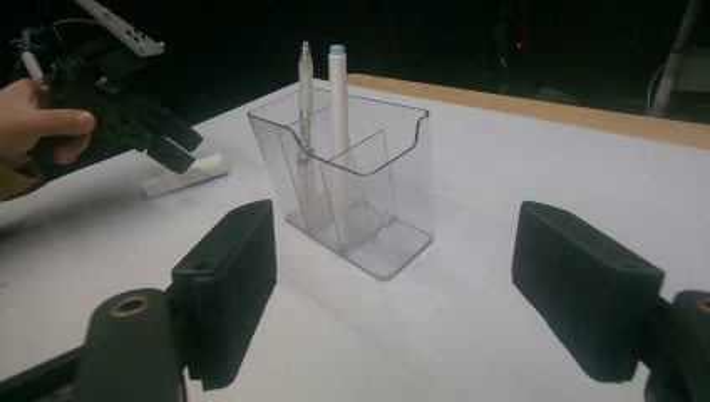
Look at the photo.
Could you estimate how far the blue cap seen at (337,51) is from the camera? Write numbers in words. twenty-six centimetres
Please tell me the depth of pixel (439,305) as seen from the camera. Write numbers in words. twenty-three centimetres
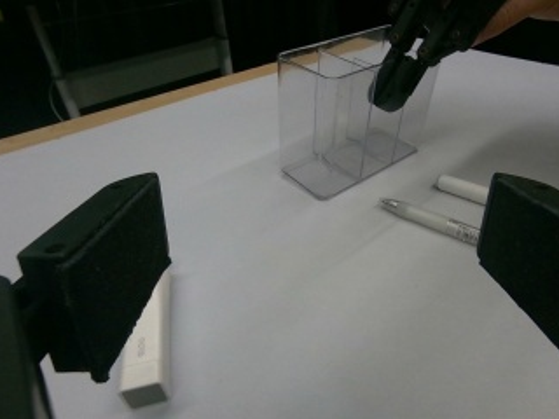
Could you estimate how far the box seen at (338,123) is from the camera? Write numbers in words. twenty-seven centimetres
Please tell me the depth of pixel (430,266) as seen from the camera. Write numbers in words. twenty-four centimetres
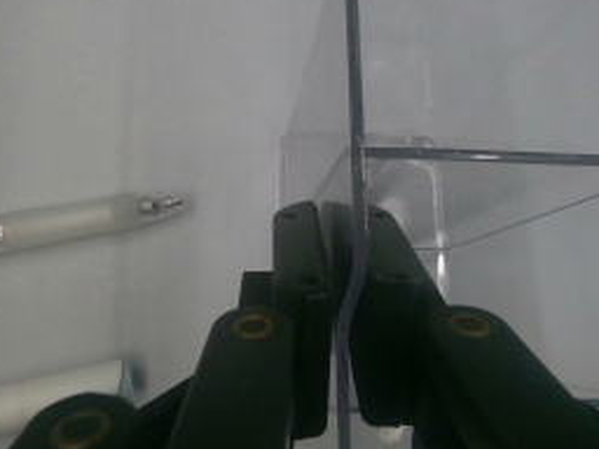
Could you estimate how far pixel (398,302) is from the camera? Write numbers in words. seven centimetres
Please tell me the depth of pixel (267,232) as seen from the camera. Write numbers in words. seventeen centimetres
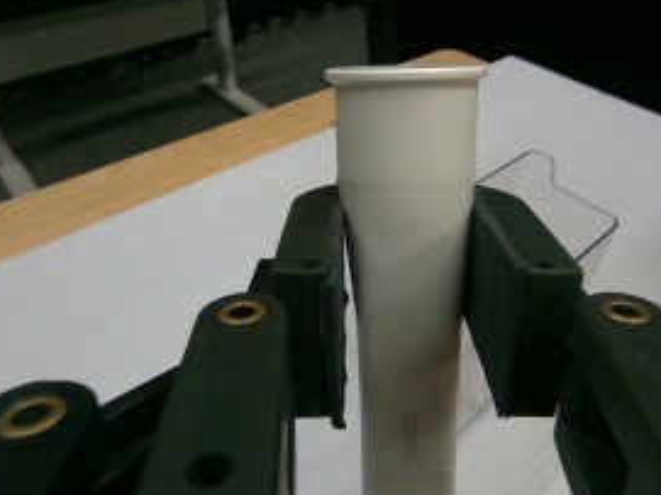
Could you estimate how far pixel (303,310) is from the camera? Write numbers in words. eight centimetres
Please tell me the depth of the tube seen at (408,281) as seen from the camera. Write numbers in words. ten centimetres
